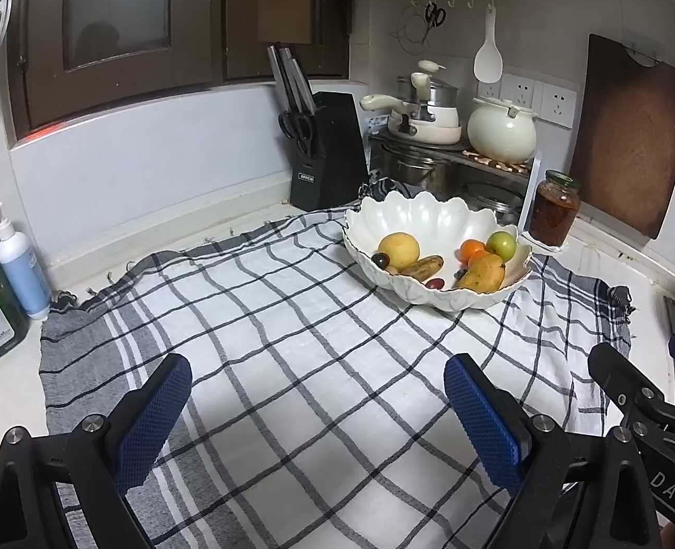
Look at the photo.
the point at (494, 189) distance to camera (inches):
27.8
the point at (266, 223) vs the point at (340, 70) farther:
point at (340, 70)
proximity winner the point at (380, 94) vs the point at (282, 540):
point at (282, 540)
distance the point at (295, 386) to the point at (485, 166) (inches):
21.0
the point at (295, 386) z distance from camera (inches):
12.1
